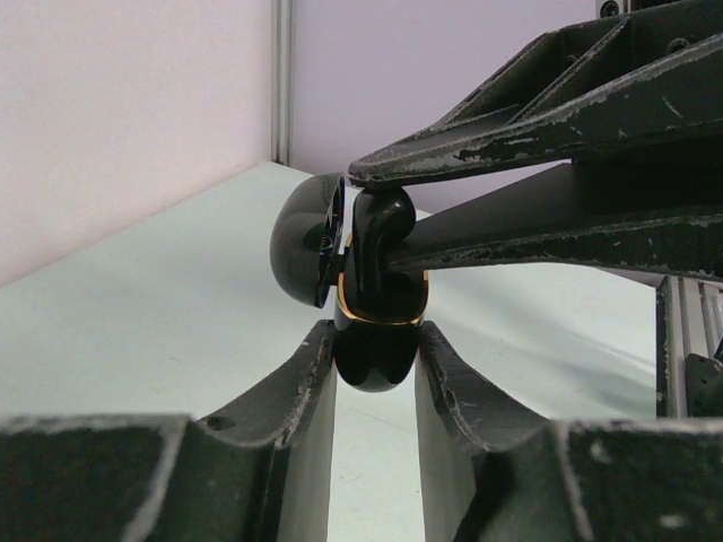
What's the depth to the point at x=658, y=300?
Relative to the camera, the point at x=658, y=300 sits at a depth of 68.9 cm.
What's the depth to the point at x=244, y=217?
Relative to the camera, the point at x=244, y=217 sits at a depth of 75.4 cm.
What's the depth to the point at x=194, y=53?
Relative to the camera, the point at x=194, y=53 sits at a depth of 71.9 cm.
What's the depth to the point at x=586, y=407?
Relative to the camera, the point at x=586, y=407 sits at a depth of 50.1 cm.
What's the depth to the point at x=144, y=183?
Relative to the camera, the point at x=144, y=183 sits at a depth of 70.7 cm.
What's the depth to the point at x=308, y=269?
Relative to the camera, the point at x=308, y=269 sits at a depth of 11.7 cm.
